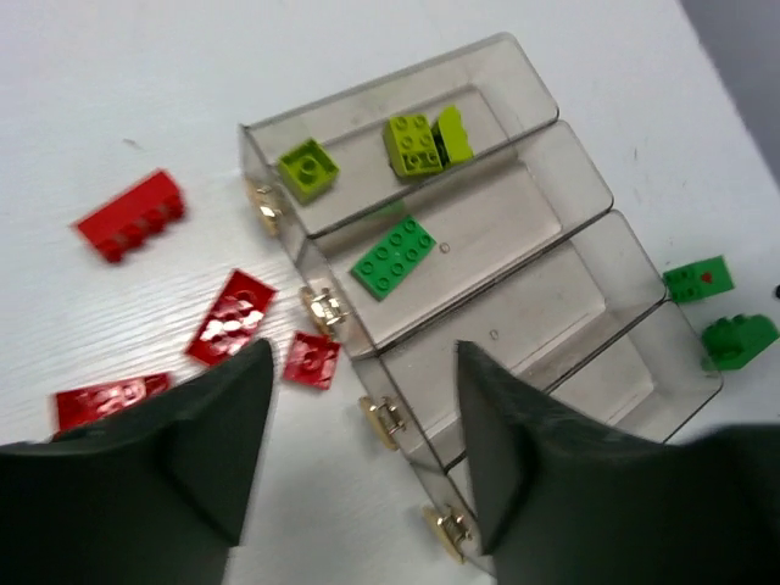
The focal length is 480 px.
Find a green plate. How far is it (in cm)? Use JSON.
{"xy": [394, 256], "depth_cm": 35.2}
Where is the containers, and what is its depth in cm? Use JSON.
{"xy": [488, 98], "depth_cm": 41.8}
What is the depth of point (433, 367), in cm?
35.5
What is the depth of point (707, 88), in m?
0.508
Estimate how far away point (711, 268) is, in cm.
41.2
